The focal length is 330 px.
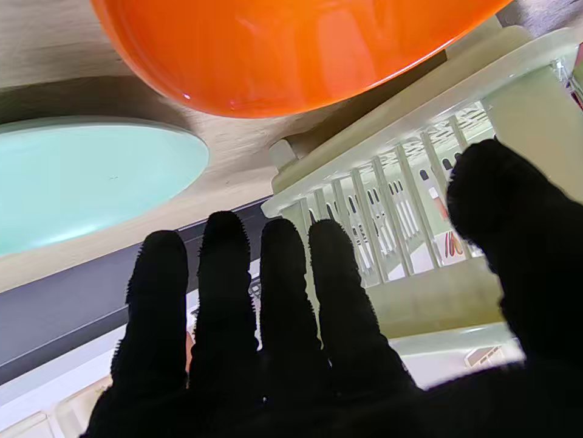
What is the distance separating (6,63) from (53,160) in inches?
3.21

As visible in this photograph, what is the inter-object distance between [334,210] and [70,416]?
0.46 m

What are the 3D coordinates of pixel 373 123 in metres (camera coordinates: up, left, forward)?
(0.072, -0.062, 0.252)

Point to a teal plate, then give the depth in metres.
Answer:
(32, 188), 0.203 metres

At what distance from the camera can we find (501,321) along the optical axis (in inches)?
7.52

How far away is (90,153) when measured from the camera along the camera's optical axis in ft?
0.63

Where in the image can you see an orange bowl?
(280,55)

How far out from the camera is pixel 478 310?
0.20 metres

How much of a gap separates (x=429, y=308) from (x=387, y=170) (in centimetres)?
10.8

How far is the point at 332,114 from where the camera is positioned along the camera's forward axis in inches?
12.40

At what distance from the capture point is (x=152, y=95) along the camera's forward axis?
0.550ft

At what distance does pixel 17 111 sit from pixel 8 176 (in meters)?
0.06

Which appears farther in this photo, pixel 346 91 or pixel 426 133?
pixel 426 133

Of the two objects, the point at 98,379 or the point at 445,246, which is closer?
the point at 445,246

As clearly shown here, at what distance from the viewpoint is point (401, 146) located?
0.25 meters

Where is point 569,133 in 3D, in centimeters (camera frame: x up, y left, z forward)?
(4.7, -15.2, 18.6)

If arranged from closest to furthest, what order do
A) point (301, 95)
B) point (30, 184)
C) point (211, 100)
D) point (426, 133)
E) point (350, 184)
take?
point (211, 100), point (301, 95), point (30, 184), point (426, 133), point (350, 184)

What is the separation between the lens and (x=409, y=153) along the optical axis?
254 millimetres

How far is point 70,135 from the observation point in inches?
6.57
